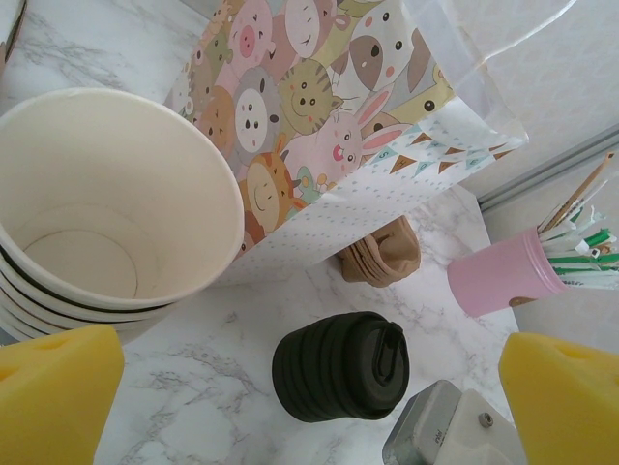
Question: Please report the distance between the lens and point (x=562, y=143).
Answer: ~32.0 inches

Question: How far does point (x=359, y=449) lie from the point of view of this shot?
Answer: ~15.1 inches

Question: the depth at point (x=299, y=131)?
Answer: ~9.7 inches

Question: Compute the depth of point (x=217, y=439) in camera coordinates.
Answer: ~11.9 inches

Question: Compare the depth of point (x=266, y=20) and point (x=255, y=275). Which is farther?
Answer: point (x=255, y=275)

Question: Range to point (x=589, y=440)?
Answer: ~2.6 inches

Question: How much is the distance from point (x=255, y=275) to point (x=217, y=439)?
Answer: ~5.4 inches

